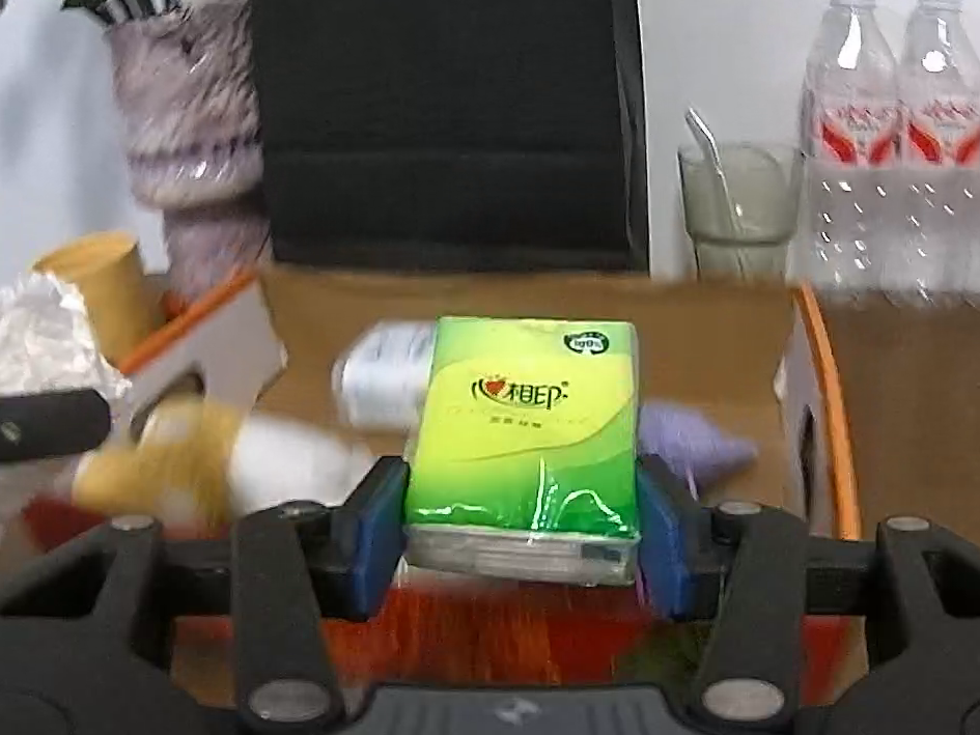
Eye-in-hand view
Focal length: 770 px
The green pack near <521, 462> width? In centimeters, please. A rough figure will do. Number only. 4
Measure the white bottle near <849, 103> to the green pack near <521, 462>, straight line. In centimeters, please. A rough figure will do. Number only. 40
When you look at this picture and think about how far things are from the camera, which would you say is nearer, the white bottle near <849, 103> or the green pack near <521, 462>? green pack
